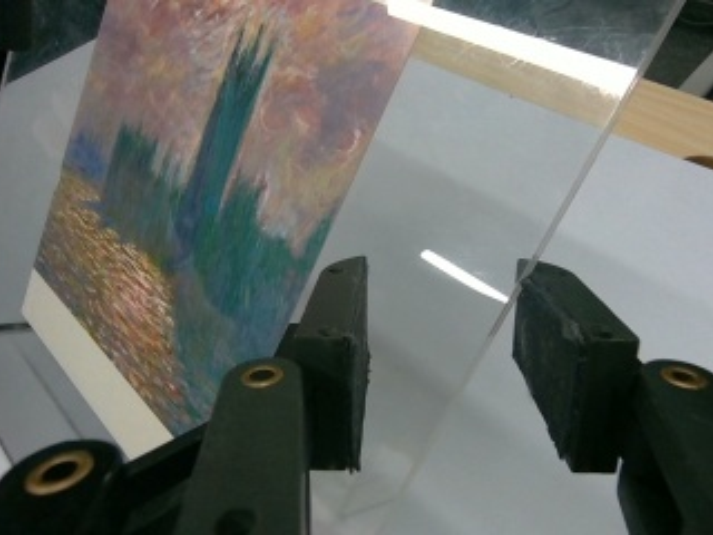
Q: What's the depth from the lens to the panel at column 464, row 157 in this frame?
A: 3.7 inches.
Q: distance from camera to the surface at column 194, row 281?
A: 6.5 inches.
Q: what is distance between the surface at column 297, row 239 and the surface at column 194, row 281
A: 2.2 inches.
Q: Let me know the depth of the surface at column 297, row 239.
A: 5.1 inches.
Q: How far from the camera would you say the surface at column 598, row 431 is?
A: 2.8 inches.
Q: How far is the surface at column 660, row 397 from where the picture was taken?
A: 2.4 inches.
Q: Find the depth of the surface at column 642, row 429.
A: 2.5 inches.
